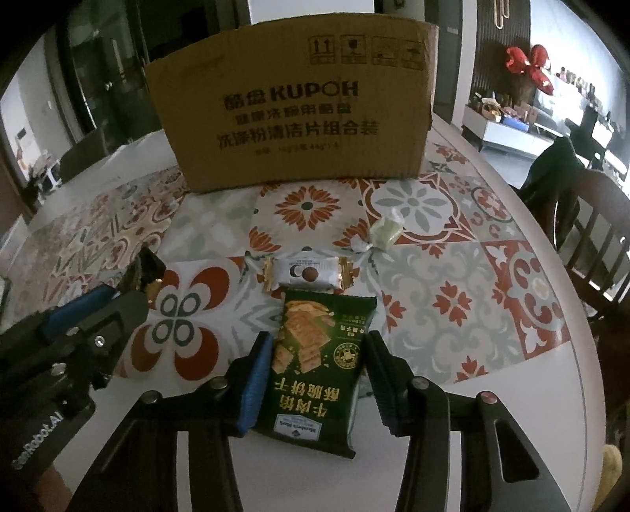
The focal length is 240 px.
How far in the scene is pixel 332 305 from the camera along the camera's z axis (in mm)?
128

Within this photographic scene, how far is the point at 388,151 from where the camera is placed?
18.3cm

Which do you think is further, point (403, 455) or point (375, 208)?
point (375, 208)

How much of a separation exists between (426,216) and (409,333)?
0.102 meters

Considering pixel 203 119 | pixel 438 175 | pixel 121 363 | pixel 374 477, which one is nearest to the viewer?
pixel 374 477

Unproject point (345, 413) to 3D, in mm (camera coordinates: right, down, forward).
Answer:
(12, 63, 94)

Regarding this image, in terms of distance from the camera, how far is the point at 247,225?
0.619 feet

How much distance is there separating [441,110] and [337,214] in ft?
10.019

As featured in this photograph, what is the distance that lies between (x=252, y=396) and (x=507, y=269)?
0.186 metres

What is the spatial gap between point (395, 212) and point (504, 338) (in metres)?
0.118

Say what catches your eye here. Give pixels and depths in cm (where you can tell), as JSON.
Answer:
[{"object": "small white wrapped snack", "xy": [305, 274], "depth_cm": 14.5}, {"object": "round table", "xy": [535, 400]}, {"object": "red bow", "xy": [528, 63]}, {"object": "pale green wrapped candy", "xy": [384, 234], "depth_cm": 15.7}, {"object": "green cracker packet", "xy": [315, 374], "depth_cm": 10.5}, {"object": "brown cardboard box", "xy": [295, 106], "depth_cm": 15.2}]

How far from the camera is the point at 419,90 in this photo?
0.132 meters

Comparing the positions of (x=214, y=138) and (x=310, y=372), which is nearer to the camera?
(x=310, y=372)

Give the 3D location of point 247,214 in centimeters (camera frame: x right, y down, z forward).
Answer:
(-6.1, -4.8, 19.7)

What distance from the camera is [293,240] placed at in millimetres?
174

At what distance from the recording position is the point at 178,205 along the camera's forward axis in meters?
0.220

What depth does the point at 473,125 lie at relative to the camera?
1.516m

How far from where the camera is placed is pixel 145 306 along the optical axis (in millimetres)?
101
